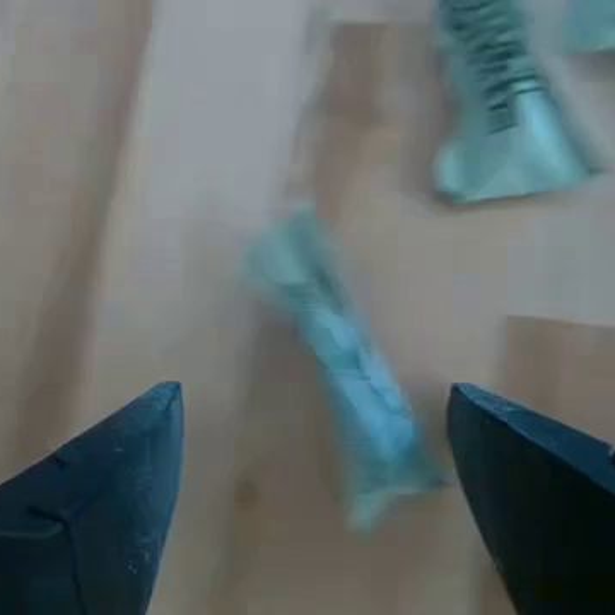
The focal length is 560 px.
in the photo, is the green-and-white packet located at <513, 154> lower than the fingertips no
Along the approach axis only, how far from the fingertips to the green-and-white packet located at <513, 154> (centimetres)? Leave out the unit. 2.3
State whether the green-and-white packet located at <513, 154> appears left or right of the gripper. right
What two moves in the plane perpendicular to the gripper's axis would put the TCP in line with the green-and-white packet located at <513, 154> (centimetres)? right by 3.9; up by 4.6
